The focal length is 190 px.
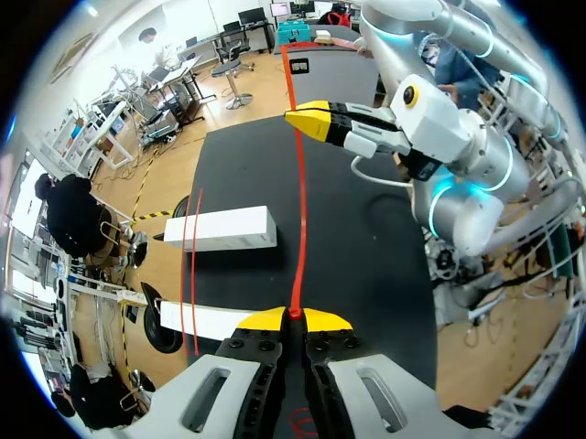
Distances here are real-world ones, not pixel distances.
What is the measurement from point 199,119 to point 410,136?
2.701 metres

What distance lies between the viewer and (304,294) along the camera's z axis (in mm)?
439

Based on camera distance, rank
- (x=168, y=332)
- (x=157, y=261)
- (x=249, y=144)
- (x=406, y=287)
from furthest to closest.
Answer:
(x=157, y=261) > (x=168, y=332) > (x=249, y=144) > (x=406, y=287)

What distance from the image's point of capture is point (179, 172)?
169.6 cm

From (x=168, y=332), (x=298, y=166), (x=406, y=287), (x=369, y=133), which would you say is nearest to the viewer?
(x=369, y=133)

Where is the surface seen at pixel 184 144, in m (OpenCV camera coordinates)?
(-1.342, -0.977, 1.873)

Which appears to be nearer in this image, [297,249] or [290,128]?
[297,249]

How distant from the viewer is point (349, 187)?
0.534 m

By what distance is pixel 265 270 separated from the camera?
0.470 metres

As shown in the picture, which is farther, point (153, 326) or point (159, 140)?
point (159, 140)

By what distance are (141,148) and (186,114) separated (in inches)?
36.61

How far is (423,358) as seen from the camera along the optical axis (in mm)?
336

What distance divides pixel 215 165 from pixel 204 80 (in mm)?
3646

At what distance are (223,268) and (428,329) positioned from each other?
568 millimetres

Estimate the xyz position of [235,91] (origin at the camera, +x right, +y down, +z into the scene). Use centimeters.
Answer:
(-76.1, -167.0, 188.0)

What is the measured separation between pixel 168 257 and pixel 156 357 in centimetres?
92.7

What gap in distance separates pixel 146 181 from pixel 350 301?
7.933ft

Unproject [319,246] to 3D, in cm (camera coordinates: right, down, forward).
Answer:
(5.4, 5.1, 48.1)

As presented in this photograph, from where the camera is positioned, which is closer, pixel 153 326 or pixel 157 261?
pixel 153 326

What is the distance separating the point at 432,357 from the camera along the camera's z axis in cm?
33.0

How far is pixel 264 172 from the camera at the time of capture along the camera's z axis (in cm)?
58.2

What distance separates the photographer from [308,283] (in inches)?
17.66

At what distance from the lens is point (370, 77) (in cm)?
124.1
